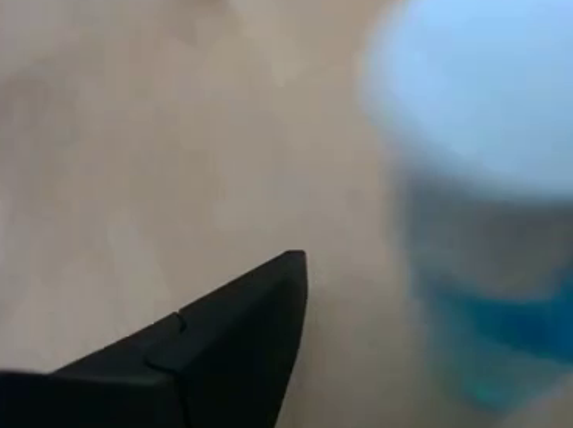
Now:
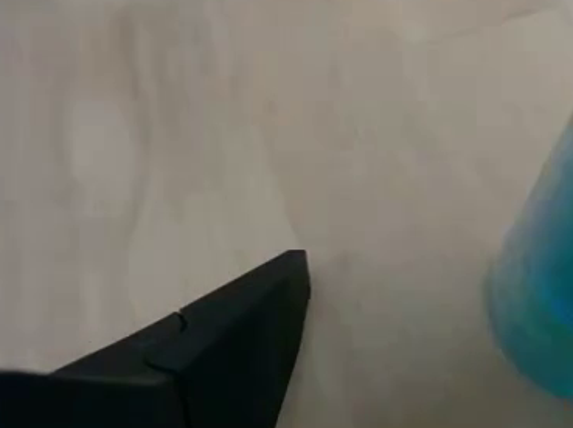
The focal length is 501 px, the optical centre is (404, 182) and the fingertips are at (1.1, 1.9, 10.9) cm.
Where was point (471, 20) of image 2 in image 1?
[334, 52]
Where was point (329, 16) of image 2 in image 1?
[199, 64]
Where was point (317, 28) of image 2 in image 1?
[187, 78]
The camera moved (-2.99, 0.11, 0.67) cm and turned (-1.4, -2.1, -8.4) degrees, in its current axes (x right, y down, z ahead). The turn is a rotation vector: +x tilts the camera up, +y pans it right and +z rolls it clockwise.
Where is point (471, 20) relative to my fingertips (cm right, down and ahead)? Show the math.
Same point in image 1: (334, 52)
Lens distortion: small
Without the rotation = (334, 52) rotated by (1.4, 2.1, 8.4) degrees = (373, 32)
Shift in x = 373 − 471 = -98 px
Pixels from centre = 373 − 404 = -31 px
Depth = (focal length × move right − pixels from centre × move ahead) / shift = (501 × (-2.99) − (-31) × 0.67) / (-98) = (-1497.99 − (-20.77)) / (-98) = -1477.22 / (-98) = 15.1 cm
Right of the camera = (x − centre x) × depth / focal length = (471 − 404) × 15.1 / 501 = 2.0 cm
Down from the camera = (y − centre y) × depth / focal length = (20 − 182) × 15.1 / 501 = -4.9 cm
From the fingertips = (right, down, depth) − fingertips = (2.0, -4.9, 15.1) − (1.1, 1.9, 10.9) = (0.9, -6.8, 4.2) cm
Between the fingers? no
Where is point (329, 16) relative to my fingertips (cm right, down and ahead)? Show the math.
Same point in image 1: (199, 64)
Lens distortion: small
Without the rotation = (199, 64) rotated by (1.4, 2.1, 8.4) degrees = (239, 25)
Shift in x = 239 − 329 = -90 px
Pixels from centre = 239 − 404 = -165 px
Depth = (focal length × move right − pixels from centre × move ahead) / shift = (501 × (-2.99) − (-165) × 0.67) / (-90) = (-1497.99 − (-110.55)) / (-90) = -1387.44 / (-90) = 15.4 cm
Right of the camera = (x − centre x) × depth / focal length = (329 − 404) × 15.4 / 501 = -2.3 cm
Down from the camera = (y − centre y) × depth / focal length = (16 − 182) × 15.4 / 501 = -5.1 cm
From the fingertips = (right, down, depth) − fingertips = (-2.3, -5.1, 15.4) − (1.1, 1.9, 10.9) = (-3.4, -7.0, 4.5) cm
Between the fingers? no
